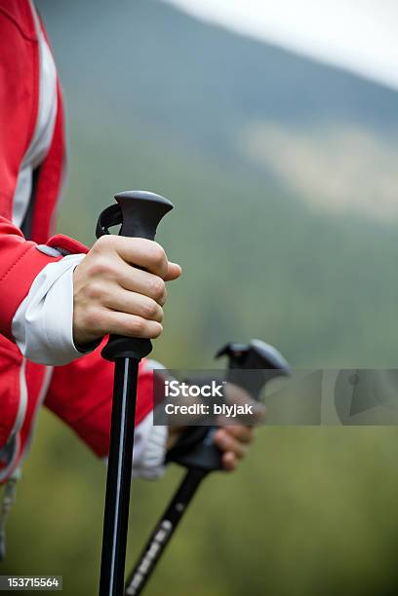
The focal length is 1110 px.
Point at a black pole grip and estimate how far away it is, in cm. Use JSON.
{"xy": [133, 226], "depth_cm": 83.8}
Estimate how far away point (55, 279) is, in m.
0.832
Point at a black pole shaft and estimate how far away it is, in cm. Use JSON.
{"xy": [119, 477], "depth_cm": 82.0}
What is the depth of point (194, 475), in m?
1.306
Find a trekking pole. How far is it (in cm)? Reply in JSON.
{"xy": [205, 451], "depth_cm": 131.0}
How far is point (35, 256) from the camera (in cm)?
85.3
